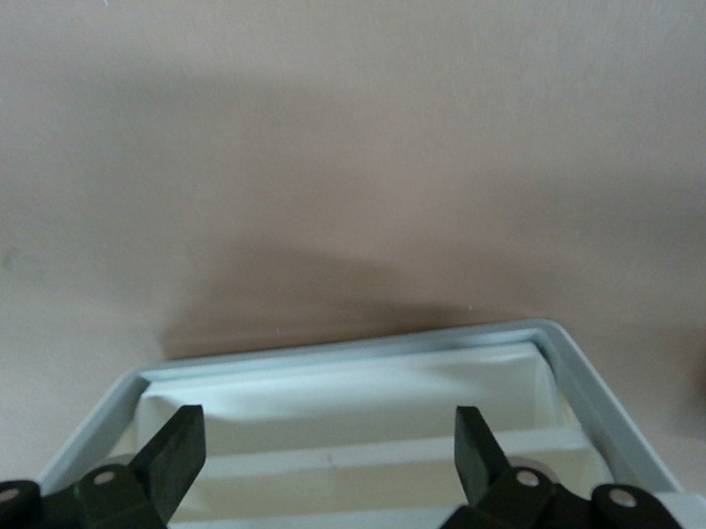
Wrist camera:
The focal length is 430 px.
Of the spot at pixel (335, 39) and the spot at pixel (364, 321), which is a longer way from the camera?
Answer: The spot at pixel (364, 321)
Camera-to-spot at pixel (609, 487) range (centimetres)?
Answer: 10.0 centimeters
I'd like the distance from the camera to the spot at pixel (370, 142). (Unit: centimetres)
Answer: 22.5 centimeters
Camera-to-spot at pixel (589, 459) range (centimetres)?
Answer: 18.9 centimeters
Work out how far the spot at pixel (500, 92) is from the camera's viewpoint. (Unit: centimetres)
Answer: 21.0 centimeters
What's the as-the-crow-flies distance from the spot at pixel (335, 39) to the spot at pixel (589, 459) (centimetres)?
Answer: 22.7 centimeters
